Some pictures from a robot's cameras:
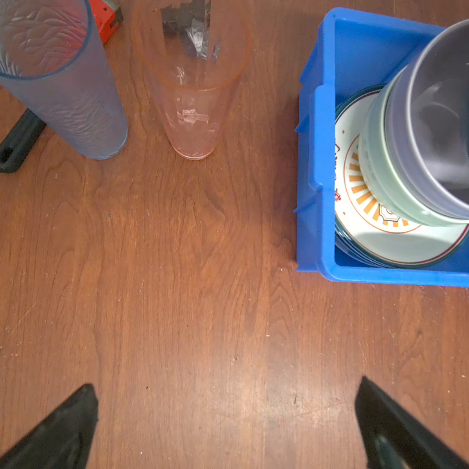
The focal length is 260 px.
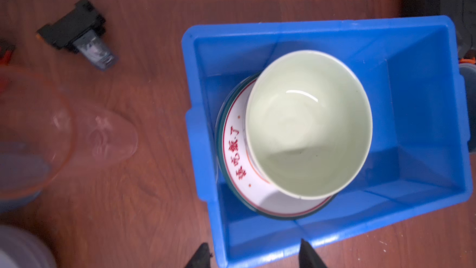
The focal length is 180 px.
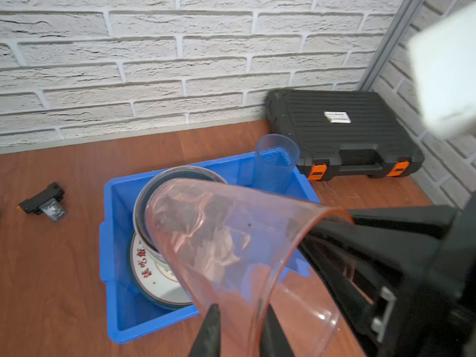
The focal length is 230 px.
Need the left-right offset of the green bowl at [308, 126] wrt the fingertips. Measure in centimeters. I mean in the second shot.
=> Right by 7.4 cm
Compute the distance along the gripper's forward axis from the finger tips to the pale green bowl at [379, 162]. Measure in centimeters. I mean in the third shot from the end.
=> 18.6 cm
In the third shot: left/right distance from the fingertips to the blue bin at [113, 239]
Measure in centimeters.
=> Left by 19.3 cm
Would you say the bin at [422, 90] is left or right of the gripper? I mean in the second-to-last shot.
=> Right
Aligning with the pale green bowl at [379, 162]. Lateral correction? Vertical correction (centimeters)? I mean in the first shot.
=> Right by 14.3 cm and up by 4.1 cm
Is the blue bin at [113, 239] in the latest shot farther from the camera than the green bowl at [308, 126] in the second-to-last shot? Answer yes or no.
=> Yes
